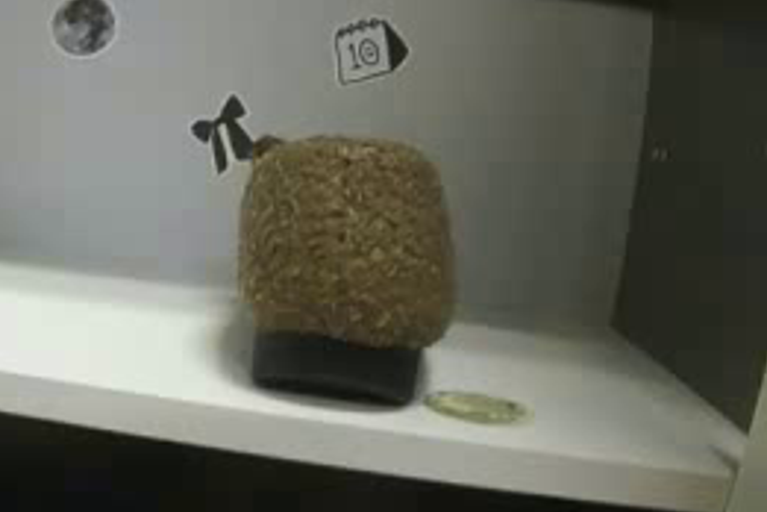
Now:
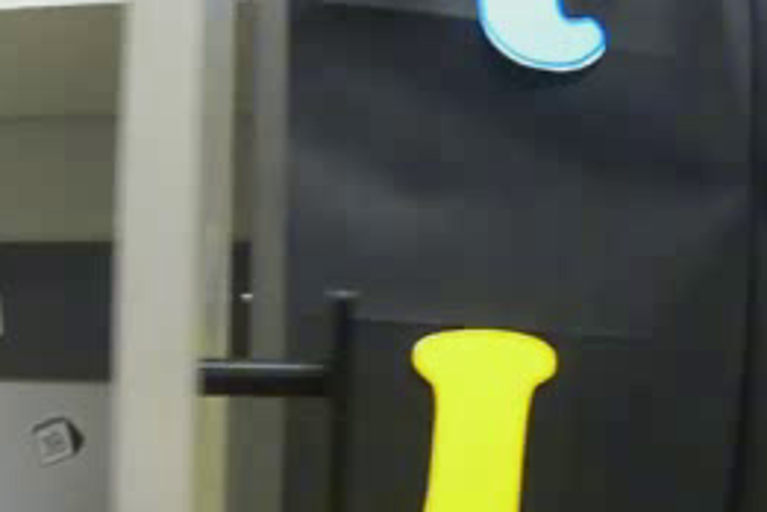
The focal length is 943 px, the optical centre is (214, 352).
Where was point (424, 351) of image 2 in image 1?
hidden
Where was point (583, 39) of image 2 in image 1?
out of view
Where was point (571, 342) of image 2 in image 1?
out of view
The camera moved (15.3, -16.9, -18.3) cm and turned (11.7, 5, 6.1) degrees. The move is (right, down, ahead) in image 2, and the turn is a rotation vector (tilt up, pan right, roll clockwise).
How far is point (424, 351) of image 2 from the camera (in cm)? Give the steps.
In image 1: hidden, so can't triangulate
Depth ≈ 98.9 cm
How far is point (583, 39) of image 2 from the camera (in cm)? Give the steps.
In image 1: out of view, so can't triangulate
Depth ≈ 98.5 cm
